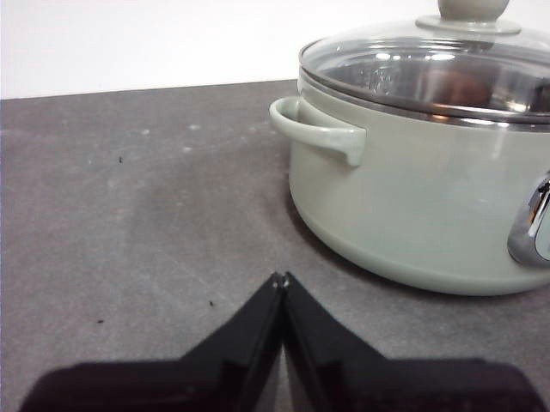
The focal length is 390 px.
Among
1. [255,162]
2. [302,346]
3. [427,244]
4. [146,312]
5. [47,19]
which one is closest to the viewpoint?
[302,346]

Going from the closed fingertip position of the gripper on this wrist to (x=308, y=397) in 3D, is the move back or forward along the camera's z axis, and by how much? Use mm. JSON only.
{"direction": "back", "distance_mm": 50}

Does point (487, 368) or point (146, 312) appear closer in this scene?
point (487, 368)

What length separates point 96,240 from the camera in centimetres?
32.9

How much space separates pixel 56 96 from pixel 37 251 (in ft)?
1.426

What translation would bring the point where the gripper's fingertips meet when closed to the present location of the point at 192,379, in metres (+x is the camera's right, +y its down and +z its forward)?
(-0.012, -0.003, -0.078)

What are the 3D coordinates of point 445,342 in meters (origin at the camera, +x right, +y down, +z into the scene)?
(0.104, 0.086, 0.248)

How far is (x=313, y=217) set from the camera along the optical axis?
0.980ft

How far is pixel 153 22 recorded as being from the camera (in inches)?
25.23

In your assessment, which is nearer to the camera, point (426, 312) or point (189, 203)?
point (426, 312)

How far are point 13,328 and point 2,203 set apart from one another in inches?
6.84

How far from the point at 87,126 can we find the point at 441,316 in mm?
500

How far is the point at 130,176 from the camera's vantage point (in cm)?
42.5

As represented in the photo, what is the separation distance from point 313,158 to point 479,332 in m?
0.158

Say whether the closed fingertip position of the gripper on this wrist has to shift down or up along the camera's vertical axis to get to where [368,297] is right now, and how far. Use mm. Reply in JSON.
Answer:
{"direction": "down", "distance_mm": 38}

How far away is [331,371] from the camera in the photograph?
64 mm

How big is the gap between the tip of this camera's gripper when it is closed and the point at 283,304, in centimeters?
2.2

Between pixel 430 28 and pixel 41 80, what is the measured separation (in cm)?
61.9

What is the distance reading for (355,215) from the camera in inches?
10.16

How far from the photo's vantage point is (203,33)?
2.205ft

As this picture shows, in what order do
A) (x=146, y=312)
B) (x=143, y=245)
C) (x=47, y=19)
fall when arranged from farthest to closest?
(x=47, y=19) > (x=143, y=245) > (x=146, y=312)

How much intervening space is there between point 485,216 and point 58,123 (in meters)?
0.555

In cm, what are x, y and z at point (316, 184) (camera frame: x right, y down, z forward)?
(2.5, -1.6, 27.8)

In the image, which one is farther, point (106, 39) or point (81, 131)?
point (106, 39)

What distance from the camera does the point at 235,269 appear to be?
303 millimetres

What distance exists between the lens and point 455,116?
0.657 feet

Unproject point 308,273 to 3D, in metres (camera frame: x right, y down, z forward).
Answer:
(0.020, 0.051, 0.299)
